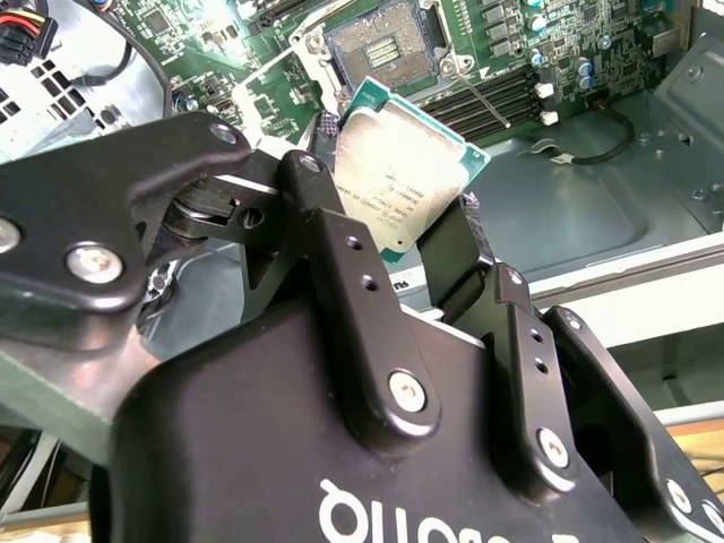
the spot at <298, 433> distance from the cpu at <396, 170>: 0.11 m
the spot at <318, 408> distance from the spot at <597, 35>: 0.31 m
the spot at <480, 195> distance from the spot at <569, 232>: 0.07 m
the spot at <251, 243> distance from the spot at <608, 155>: 0.24 m
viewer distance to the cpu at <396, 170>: 0.15 m
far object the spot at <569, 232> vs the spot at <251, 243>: the spot at <569, 232>
